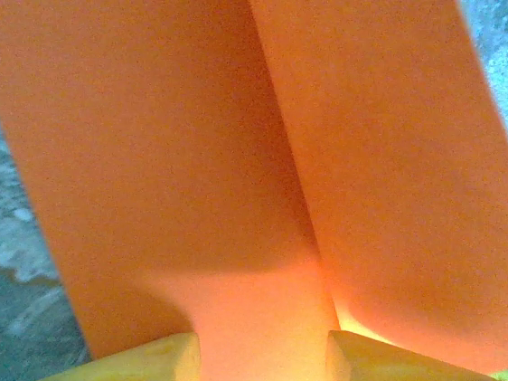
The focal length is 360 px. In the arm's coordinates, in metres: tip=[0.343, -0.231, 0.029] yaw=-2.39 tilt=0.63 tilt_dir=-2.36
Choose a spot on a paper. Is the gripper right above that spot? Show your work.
Paper: pixel (235, 137)
Spot straight below the gripper: (245, 334)
Gap right in the image ≈ 0.000 m
Gap up in the image ≈ 0.054 m
Image right, in the arm's axes = (cos(yaw), sin(yaw)) = (cos(-2.39), sin(-2.39)) = (-0.731, -0.683)
Image up, in the arm's axes = (-sin(yaw), cos(yaw)) = (0.683, -0.731)
Move = gap right × image right + gap up × image up = 0.000 × (-0.731, -0.683) + 0.054 × (0.683, -0.731) = (0.037, -0.039) m
Target = tip + move = (0.343, -0.231) + (0.037, -0.039) = (0.380, -0.270) m
Length of the move = √(0.037² + (-0.039)²) = 0.054 m
Lined up (within 0.02 m)? 0.054 ≥ 0.02, so no
